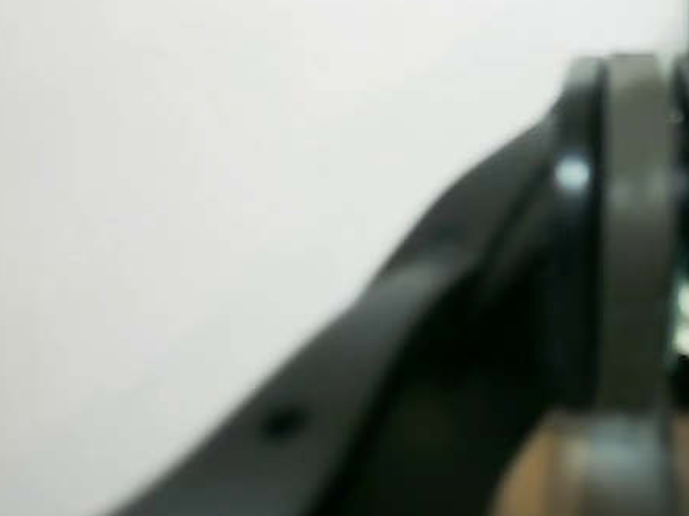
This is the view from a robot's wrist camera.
Q1. How far from the camera would you say the surface at (285, 274) is? Use a full sentence.
A1. Relative to the camera, the surface at (285, 274) sits at a depth of 0.131 m.

Q2. Tell me how far into the scene the surface at (0, 122) sits, measured from the camera. Use a full sentence.
A2. In this image, the depth of the surface at (0, 122) is roughly 0.129 m.

Q3. Please tell me the depth of the surface at (5, 302) as seen from the camera. Use a full sentence.
A3. From where the picture was taken, the surface at (5, 302) is about 0.135 m away.

Q4. How far does the camera sit from the surface at (0, 140)? Use a full sentence.
A4. Relative to the camera, the surface at (0, 140) sits at a depth of 0.129 m.

Q5. What depth would a depth sensor at the camera report for the surface at (33, 125)? Use a full sentence.
A5. The distance between the lens and the surface at (33, 125) is 0.129 m.

Q6. Work out how far the surface at (361, 246) is from the camera's viewpoint. Use a full sentence.
A6. From the lens, the surface at (361, 246) is about 0.130 m away.

Q7. Camera distance of the surface at (226, 341)? Use a full sentence.
A7. The camera is separated from the surface at (226, 341) by 0.134 m.

